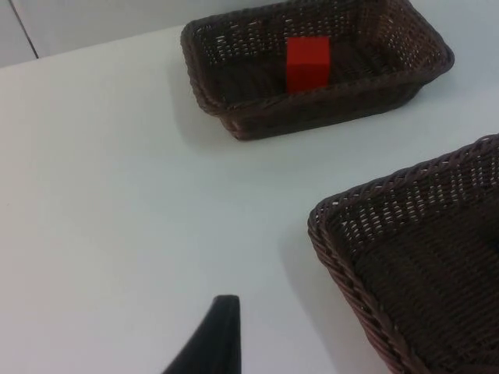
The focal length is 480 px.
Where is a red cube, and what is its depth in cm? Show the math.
Location: (308, 63)
Edge pixels: (286, 65), (330, 65)
Size in pixels = 330 - 286 = 44 px
Real size ≈ 4.9 cm
Distance from the camera = focal length * real size / size in pixels = 480 * 4.9 / 44 = 53.5 cm
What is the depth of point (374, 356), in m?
0.395
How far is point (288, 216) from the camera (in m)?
0.492
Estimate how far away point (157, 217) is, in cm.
50.2
